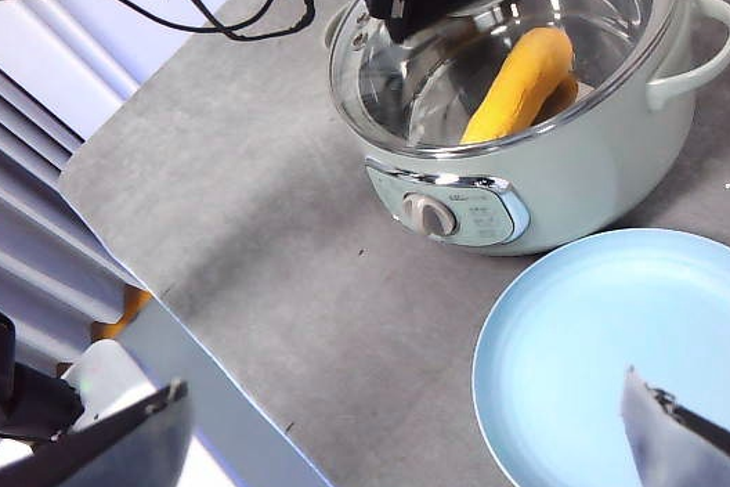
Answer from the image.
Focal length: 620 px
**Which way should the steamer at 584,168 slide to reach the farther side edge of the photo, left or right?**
Left.

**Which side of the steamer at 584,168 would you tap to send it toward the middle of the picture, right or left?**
Right.

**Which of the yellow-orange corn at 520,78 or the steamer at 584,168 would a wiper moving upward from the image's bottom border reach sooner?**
The steamer.

